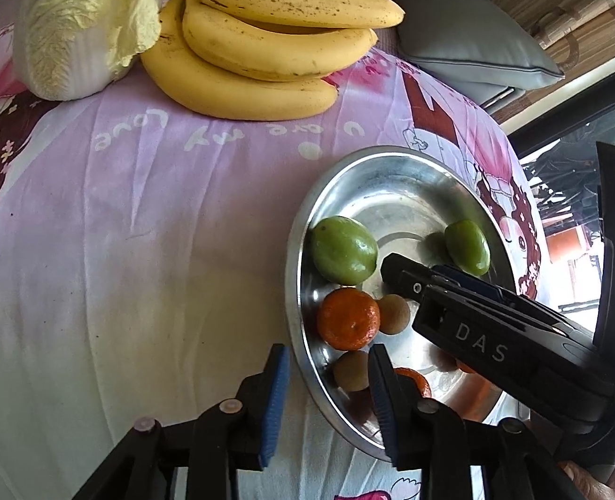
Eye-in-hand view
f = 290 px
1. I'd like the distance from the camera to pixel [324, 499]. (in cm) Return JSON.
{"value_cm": 13}
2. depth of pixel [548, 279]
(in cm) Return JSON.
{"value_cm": 32}
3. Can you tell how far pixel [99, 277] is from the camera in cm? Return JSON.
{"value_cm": 13}
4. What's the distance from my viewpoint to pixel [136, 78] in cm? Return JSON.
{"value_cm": 17}
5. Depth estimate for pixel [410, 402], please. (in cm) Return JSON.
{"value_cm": 8}
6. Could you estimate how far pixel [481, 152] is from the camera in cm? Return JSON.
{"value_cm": 34}
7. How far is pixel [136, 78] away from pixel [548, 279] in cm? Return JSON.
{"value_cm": 56}
